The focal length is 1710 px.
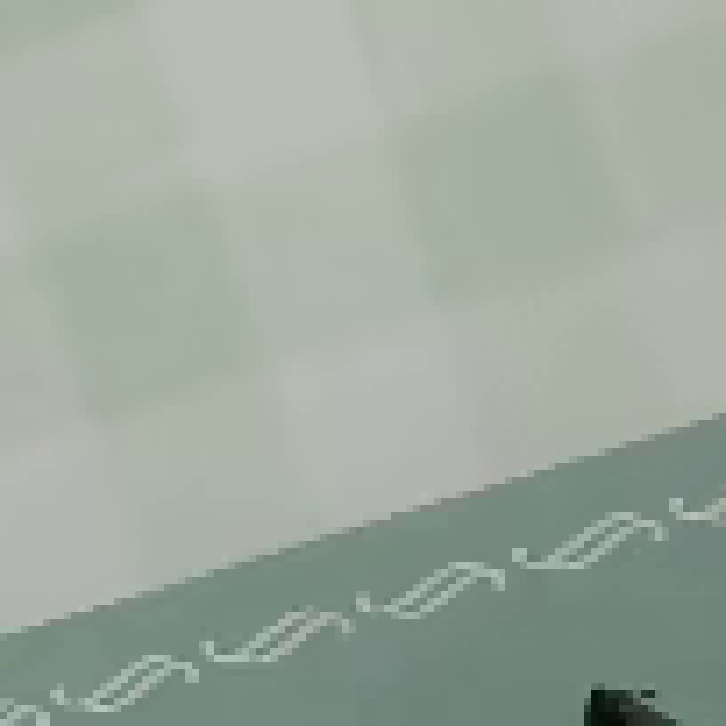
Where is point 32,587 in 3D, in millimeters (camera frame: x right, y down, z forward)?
(-72, 49, 370)

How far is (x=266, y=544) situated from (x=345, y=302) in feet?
0.180

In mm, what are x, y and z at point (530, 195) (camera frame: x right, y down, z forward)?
(34, -34, 359)

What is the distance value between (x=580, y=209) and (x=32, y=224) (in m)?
0.114

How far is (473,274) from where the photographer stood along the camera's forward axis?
361mm

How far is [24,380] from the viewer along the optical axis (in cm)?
36.4

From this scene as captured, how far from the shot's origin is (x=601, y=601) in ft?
1.214

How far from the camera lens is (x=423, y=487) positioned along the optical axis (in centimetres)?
36.7

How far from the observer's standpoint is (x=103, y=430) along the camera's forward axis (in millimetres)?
365

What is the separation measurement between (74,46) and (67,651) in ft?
0.426

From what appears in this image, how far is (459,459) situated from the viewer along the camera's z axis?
0.366 metres

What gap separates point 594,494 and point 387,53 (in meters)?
0.102

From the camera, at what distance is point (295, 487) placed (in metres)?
0.367

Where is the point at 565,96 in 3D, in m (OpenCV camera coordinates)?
(0.041, -0.054, 0.356)

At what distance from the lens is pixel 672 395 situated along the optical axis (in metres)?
0.365

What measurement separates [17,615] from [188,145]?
0.109m

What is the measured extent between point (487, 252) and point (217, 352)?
60 mm

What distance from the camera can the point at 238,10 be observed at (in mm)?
355
